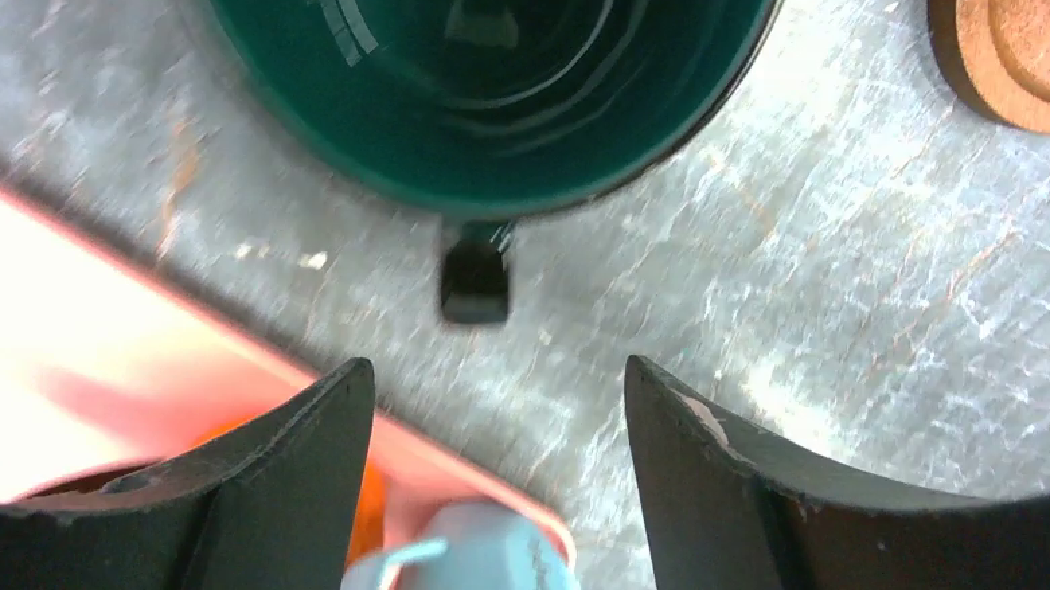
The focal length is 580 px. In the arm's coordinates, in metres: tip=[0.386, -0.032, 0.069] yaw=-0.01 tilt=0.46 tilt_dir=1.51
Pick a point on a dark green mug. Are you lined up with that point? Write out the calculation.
Dark green mug: at (492, 92)
Going straight down, the gripper lands at: (493, 279)
Gap right in the picture ≈ 0.001 m
Gap up in the picture ≈ 0.064 m
Picture right, in the arm's axes = (cos(yaw), sin(yaw)) = (cos(-0.01), sin(-0.01)) = (1.000, -0.010)
Picture up, in the arm's axes = (-sin(yaw), cos(yaw)) = (0.010, 1.000)
Move = gap right × picture right + gap up × picture up = 0.001 × (1.000, -0.010) + 0.064 × (0.010, 1.000) = (0.002, 0.064) m
Target = tip + move = (0.386, -0.032) + (0.002, 0.064) = (0.388, 0.032) m
Distance to move = √(0.002² + 0.064²) = 0.064 m
Lined up (within 0.02 m)? 0.064 ≥ 0.02, so no
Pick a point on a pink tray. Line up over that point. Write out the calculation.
Pink tray: at (89, 371)
Going straight down, the gripper lands at: (493, 279)
Gap right in the picture ≈ -0.146 m
Gap up in the picture ≈ -0.029 m
Picture right, in the arm's axes = (cos(yaw), sin(yaw)) = (cos(-0.01), sin(-0.01)) = (1.000, -0.010)
Picture up, in the arm's axes = (-sin(yaw), cos(yaw)) = (0.010, 1.000)
Move = gap right × picture right + gap up × picture up = -0.146 × (1.000, -0.010) + (-0.029) × (0.010, 1.000) = (-0.146, -0.028) m
Target = tip + move = (0.386, -0.032) + (-0.146, -0.028) = (0.240, -0.060) m
Distance to move = √((-0.146)² + (-0.028)²) = 0.149 m
Lined up already (within 0.02 m)? 0.149 ≥ 0.02, so no
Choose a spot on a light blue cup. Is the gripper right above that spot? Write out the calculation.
Light blue cup: at (484, 569)
Going straight down, the gripper lands at: (493, 279)
Gap right in the picture ≈ -0.005 m
Gap up in the picture ≈ -0.086 m
Picture right, in the arm's axes = (cos(yaw), sin(yaw)) = (cos(-0.01), sin(-0.01)) = (1.000, -0.010)
Picture up, in the arm's axes = (-sin(yaw), cos(yaw)) = (0.010, 1.000)
Move = gap right × picture right + gap up × picture up = -0.005 × (1.000, -0.010) + (-0.086) × (0.010, 1.000) = (-0.006, -0.086) m
Target = tip + move = (0.386, -0.032) + (-0.006, -0.086) = (0.380, -0.118) m
Distance to move = √((-0.006)² + (-0.086)²) = 0.086 m
Lined up (within 0.02 m)? 0.086 ≥ 0.02, so no
